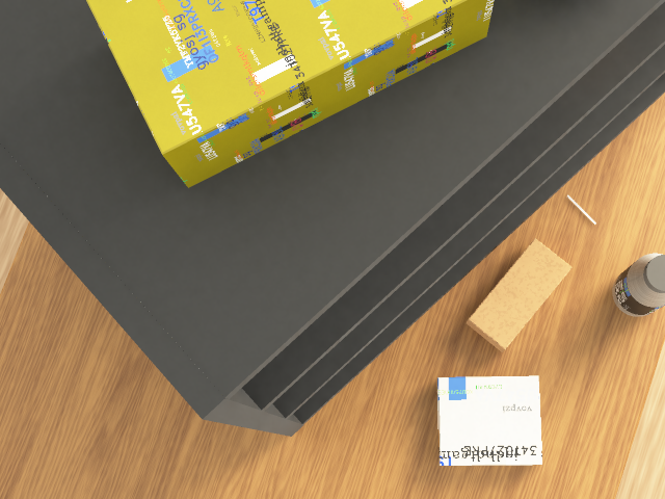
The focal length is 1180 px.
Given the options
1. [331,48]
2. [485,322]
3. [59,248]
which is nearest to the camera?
[331,48]

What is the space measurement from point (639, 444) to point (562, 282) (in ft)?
2.779

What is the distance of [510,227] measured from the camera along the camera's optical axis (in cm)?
107.3

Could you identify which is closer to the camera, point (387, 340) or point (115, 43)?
point (115, 43)

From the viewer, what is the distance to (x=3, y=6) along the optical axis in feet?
2.060

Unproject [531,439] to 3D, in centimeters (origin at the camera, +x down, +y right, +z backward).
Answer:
(16.5, 17.3, -102.7)

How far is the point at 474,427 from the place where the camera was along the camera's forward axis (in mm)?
1031

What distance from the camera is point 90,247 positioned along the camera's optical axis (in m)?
0.602

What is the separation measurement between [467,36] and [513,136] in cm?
5.7

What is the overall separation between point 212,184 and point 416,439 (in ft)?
1.698

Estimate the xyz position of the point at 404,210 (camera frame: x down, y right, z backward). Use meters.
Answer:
(-0.020, 0.036, -0.596)

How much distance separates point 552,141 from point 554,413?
0.371 m

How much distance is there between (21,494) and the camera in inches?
42.17

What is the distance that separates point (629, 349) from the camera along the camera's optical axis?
106.3 cm

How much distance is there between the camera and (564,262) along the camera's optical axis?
1.048 m

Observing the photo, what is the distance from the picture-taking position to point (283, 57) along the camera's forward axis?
54.1 cm

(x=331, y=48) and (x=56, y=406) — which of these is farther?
(x=56, y=406)

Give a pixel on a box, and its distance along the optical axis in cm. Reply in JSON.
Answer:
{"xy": [519, 295], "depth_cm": 104.6}

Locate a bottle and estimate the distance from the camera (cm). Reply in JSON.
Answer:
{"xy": [648, 284], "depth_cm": 96.3}
